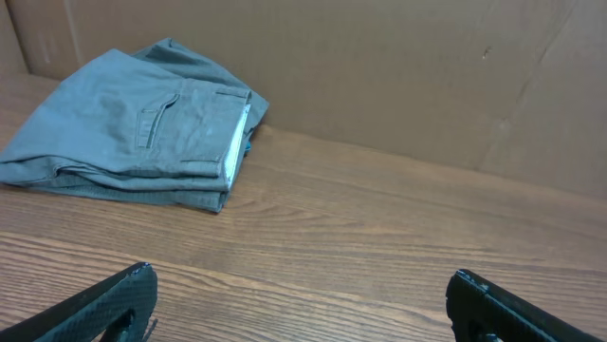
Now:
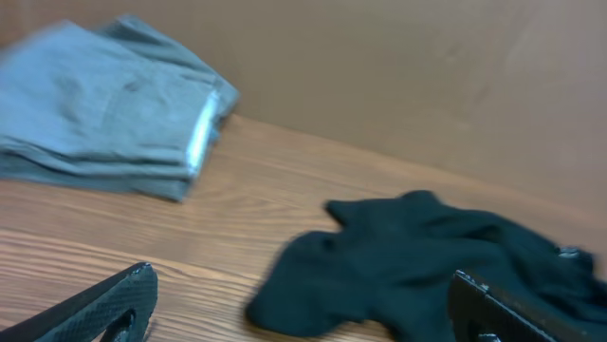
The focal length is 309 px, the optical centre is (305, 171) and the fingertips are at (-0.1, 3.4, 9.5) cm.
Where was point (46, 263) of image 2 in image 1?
[101, 273]
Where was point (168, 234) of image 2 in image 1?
[207, 244]
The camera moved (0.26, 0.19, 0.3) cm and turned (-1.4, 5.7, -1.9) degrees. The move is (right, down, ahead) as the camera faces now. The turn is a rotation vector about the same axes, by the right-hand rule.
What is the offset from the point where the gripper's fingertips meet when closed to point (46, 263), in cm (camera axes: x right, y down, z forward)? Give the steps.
Match in image 1: (101, 273)
Lens distortion: small
Corrected for the turn = (101, 273) rotated by (1.4, -5.7, 1.9) degrees = (52, 264)
Parallax in x = 52 − 46 = 6 px, too small to triangulate
Depth ≈ 24.6 cm
Right of the camera ≈ -20.8 cm
Down from the camera ≈ 7.4 cm
From the fingertips = (right, down, depth) − fingertips = (-20.8, 7.4, 24.6) − (-0.1, 3.4, 9.5) = (-20.7, 4.0, 15.1) cm
Would closing now pinch that exact spot? no
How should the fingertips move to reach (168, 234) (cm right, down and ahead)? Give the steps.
Match in image 1: (207, 244)
Lens distortion: small
Corrected for the turn = (207, 244) rotated by (1.4, -5.7, 1.9) degrees = (170, 235)
Parallax in x = 170 − 168 = 2 px, too small to triangulate
Depth ≈ 30.8 cm
Right of the camera = (x − centre x) × depth ÷ focal length = (168 − 305) × 30.8 ÷ 309 = -13.7 cm
Down from the camera = (y − centre y) × depth ÷ focal length = (234 − 171) × 30.8 ÷ 309 = 6.3 cm
From the fingertips = (right, down, depth) − fingertips = (-13.7, 6.3, 30.8) − (-0.1, 3.4, 9.5) = (-13.6, 2.9, 21.3) cm
Would closing now pinch that exact spot? no
